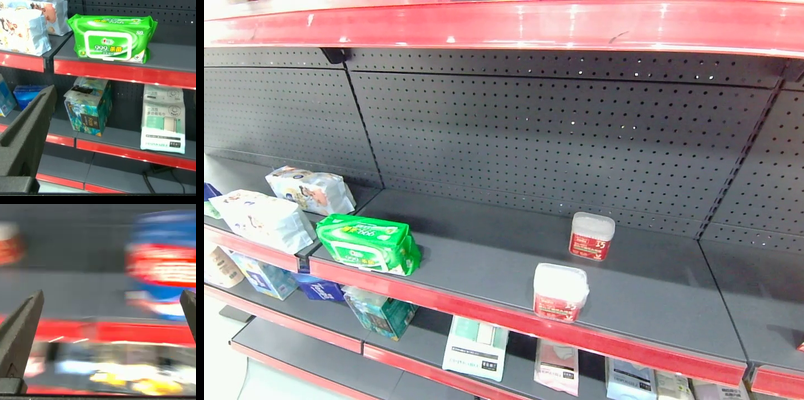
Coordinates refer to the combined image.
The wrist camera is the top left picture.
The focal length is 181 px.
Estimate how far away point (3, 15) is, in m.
0.439
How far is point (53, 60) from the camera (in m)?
0.487
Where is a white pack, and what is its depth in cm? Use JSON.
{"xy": [163, 117], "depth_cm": 71.1}
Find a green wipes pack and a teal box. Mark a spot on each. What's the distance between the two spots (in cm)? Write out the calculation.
Green wipes pack: pixel (113, 37), depth ≈ 41.5 cm
Teal box: pixel (89, 103), depth ≈ 63.2 cm
Offset across the image ≈ 17.8 cm
Depth offset = 63.2 - 41.5 = 21.7 cm
Total distance = sqrt(offset across the image^2 + depth offset^2) = sqrt(17.8^2 + 21.7^2) = 28.1 cm
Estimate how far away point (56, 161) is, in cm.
98.4
